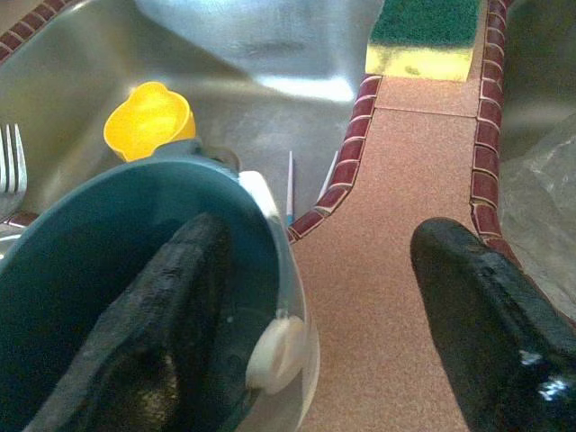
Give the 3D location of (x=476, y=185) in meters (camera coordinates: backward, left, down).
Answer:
(-0.201, -0.105, -0.014)

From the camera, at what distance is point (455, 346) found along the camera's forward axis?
0.08m

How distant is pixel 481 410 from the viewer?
6.7 cm

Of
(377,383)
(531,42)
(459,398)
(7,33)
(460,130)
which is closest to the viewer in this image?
(459,398)

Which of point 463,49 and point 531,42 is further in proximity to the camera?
point 531,42

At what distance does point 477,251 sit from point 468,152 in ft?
0.52

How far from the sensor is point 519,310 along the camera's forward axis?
61 mm

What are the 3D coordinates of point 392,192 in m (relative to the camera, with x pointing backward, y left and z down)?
(-0.207, -0.060, -0.011)

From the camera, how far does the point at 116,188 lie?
119 millimetres

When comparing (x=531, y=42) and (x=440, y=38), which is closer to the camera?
(x=440, y=38)

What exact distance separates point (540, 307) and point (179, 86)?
1.793 feet

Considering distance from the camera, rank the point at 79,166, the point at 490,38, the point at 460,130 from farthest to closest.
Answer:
the point at 79,166, the point at 490,38, the point at 460,130

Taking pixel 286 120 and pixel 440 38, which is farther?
pixel 286 120

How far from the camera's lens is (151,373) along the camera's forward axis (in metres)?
0.06

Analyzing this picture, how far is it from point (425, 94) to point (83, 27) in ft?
1.45

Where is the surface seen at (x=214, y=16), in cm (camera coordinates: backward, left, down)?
(-44.0, 9.0, -23.7)

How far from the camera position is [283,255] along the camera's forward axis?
8.2 centimetres

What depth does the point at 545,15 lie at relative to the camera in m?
0.31

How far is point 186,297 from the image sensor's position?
0.06 meters

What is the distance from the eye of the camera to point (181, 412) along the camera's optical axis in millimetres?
61

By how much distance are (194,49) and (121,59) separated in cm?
10.7

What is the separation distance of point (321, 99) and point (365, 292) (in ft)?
1.12
